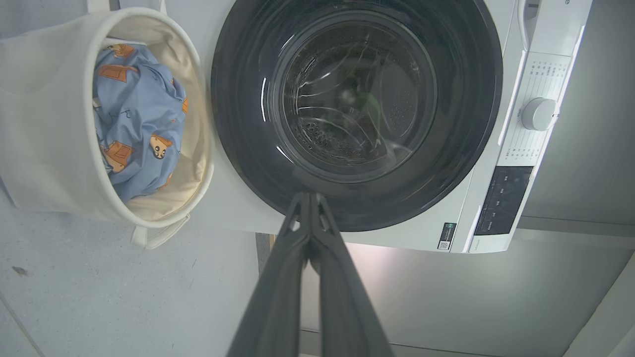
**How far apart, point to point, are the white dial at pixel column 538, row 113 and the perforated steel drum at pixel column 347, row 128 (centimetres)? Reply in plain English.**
Straight-line distance, the white dial at pixel column 538, row 113 to the perforated steel drum at pixel column 347, row 128: 34 centimetres.

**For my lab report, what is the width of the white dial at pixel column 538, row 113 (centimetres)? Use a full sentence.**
The real-world width of the white dial at pixel column 538, row 113 is close to 6 centimetres.

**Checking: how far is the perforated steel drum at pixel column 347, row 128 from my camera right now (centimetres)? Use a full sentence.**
From the lens, the perforated steel drum at pixel column 347, row 128 is about 49 centimetres away.

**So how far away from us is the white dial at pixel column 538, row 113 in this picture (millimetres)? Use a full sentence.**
From where the picture was taken, the white dial at pixel column 538, row 113 is about 417 millimetres away.

